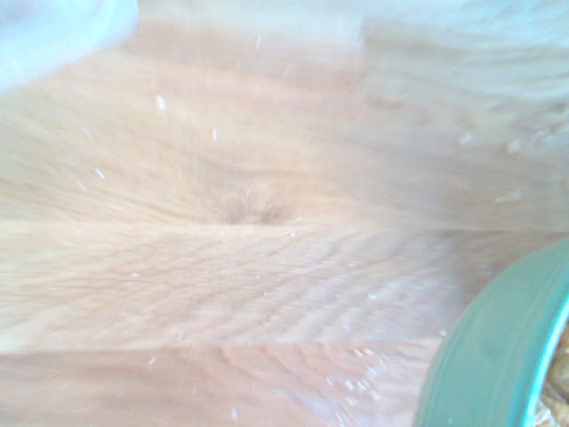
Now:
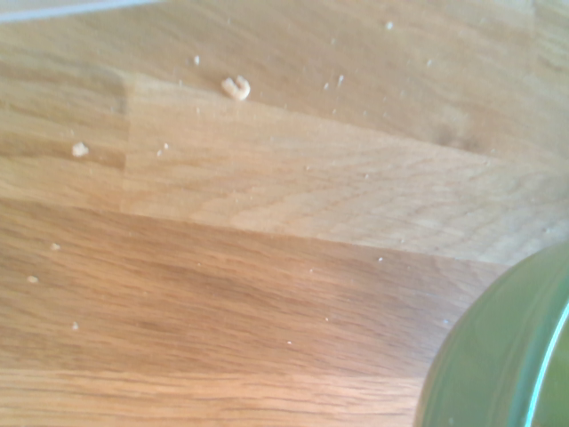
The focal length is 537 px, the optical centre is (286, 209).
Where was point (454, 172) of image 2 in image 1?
[249, 249]
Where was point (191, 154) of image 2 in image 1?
out of view
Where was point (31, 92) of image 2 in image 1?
out of view
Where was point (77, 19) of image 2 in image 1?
out of view
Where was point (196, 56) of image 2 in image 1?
out of view
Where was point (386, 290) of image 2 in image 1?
[158, 392]
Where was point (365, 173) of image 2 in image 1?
[134, 271]
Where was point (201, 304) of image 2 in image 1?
out of view
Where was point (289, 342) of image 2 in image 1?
out of view
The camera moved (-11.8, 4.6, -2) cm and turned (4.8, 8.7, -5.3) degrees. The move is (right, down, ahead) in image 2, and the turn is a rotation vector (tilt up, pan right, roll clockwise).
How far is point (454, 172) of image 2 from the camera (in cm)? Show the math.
Match in image 1: (249, 249)
Lens distortion: small
Corrected for the turn = (249, 249) rotated by (-4.8, -8.7, 5.3) degrees = (159, 289)
Parallax in x = 159 - 454 = -295 px
Pixels from centre = 159 - 286 = -127 px
Depth = (focal length * move right - pixels from centre * move ahead) / parallax = (537 * (-11.8) - (-127) * (-2)) / (-295) = (-6336.6 - 254) / (-295) = -6590.6 / (-295) = 22.3 cm
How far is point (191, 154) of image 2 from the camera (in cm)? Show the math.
Match in image 1: out of view, so can't triangulate
Depth by eye ~ 17.9 cm
